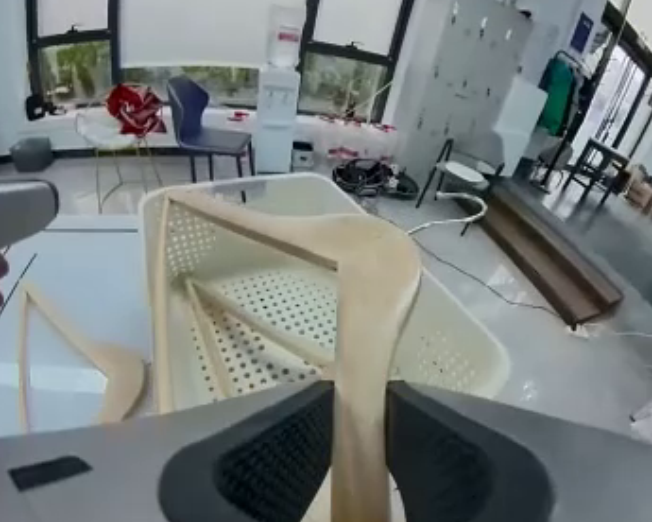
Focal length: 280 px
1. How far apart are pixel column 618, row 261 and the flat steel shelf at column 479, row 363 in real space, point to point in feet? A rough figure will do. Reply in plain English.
The camera can't see the flat steel shelf from here.
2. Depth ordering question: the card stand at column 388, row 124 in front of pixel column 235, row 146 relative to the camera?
This image doesn't seem to have a card stand in it.
3. What's the camera's distance to pixel column 140, row 59 in feet? A rough figure will do. Reply in plain English.
It's 7 feet away.
4. Can you see the cream perforated basket?
yes
